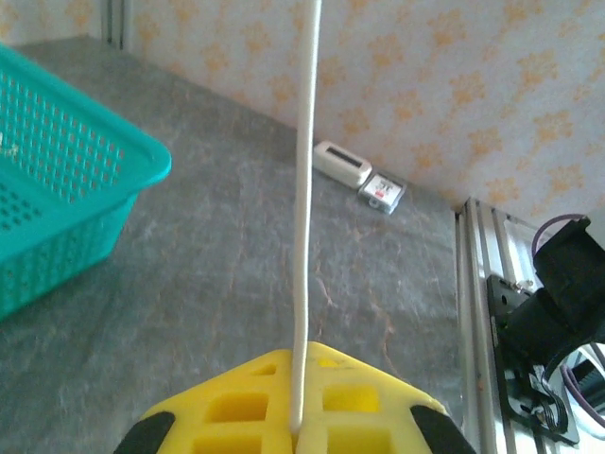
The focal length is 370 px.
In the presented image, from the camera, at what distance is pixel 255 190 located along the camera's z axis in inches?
18.41

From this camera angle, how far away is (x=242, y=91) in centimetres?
69.9

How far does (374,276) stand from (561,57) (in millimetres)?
425

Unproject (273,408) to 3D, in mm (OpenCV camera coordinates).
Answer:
(-4, 32, 65)

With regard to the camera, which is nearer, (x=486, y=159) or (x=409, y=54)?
(x=409, y=54)

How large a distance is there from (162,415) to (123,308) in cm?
26.0

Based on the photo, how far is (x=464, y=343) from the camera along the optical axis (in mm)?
385

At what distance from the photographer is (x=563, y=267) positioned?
1.085ft

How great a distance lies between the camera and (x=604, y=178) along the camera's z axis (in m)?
0.584

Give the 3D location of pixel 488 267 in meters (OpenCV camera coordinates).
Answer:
(0.264, 0.054, 0.513)

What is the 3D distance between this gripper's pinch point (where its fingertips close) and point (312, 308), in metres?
0.265

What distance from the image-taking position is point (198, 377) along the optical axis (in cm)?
27.1

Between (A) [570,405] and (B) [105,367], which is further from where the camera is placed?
(A) [570,405]

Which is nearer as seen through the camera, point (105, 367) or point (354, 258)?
point (105, 367)

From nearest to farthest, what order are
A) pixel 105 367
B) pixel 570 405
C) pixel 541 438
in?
pixel 105 367 < pixel 541 438 < pixel 570 405

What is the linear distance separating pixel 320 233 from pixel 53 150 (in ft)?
0.923

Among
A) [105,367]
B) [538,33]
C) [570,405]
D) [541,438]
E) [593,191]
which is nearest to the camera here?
[105,367]

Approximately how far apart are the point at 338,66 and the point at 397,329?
1.472 feet

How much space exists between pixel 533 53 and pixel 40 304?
664 mm

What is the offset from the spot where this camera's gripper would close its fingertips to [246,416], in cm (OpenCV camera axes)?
(-1.1, 0.2, -2.1)

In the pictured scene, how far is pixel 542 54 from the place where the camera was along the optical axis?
20.75 inches

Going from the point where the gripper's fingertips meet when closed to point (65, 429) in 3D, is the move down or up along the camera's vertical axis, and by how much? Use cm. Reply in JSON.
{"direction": "down", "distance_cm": 8.7}

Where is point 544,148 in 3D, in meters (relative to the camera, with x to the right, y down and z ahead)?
(0.393, -0.127, 0.588)

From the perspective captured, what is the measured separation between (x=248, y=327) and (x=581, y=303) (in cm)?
28.7

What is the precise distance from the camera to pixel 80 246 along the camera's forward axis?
0.866 ft

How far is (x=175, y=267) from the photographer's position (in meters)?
0.339

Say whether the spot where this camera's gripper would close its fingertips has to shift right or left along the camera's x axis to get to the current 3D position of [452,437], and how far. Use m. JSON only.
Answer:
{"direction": "right", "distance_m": 0.022}
